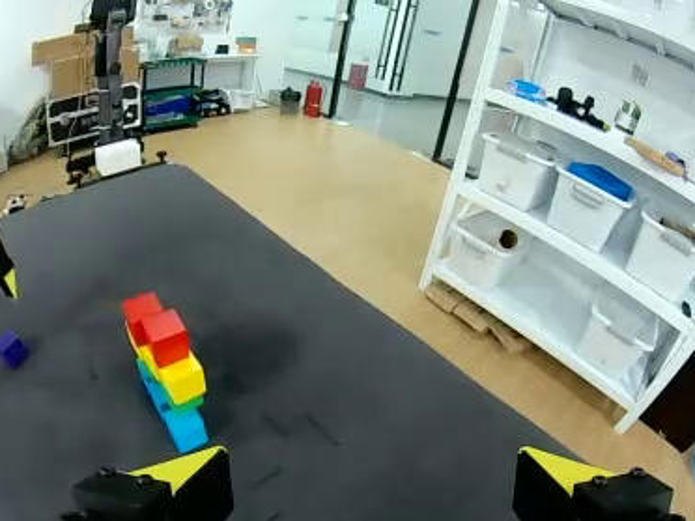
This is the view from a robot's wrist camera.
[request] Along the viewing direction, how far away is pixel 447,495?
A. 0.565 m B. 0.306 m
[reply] B
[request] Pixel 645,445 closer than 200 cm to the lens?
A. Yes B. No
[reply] A
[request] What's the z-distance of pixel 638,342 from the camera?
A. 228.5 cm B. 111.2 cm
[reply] B
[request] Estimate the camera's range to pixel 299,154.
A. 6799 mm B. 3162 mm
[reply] B
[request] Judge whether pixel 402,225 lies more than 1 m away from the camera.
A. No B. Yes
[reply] B
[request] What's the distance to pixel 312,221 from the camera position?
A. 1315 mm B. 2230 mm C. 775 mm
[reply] B
